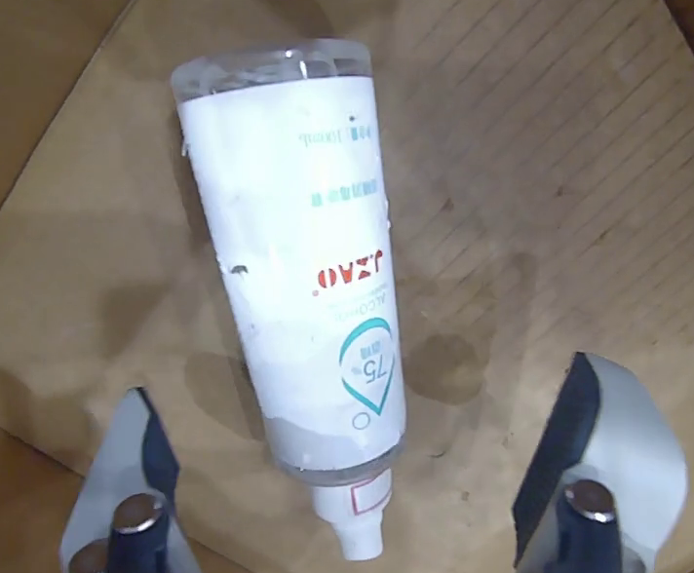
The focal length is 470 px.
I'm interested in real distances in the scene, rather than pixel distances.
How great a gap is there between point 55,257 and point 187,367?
0.164 feet

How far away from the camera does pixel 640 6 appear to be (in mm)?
132

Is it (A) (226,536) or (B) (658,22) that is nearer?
(B) (658,22)

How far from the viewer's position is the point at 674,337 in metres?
0.163

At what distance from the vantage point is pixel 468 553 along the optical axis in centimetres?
18.7

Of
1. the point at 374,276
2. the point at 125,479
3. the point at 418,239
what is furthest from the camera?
the point at 418,239

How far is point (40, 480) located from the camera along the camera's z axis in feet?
0.506

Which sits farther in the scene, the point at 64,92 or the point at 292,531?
the point at 292,531

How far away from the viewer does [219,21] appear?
0.128 m

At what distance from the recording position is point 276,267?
10.8cm

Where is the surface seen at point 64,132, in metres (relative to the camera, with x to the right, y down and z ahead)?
(-0.076, -0.040, 0.134)

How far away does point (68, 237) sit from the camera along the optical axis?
0.142 meters

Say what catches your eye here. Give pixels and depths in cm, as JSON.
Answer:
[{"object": "box floor", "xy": [546, 177], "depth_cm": 14.4}, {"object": "white bottle", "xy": [297, 266], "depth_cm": 10.8}]

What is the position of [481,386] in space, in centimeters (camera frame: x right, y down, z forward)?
(4.6, 3.8, 16.3)

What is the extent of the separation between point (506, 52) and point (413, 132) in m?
0.032

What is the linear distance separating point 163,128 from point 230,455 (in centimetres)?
10.9

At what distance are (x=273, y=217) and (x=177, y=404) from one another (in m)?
0.089

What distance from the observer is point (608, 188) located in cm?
14.6
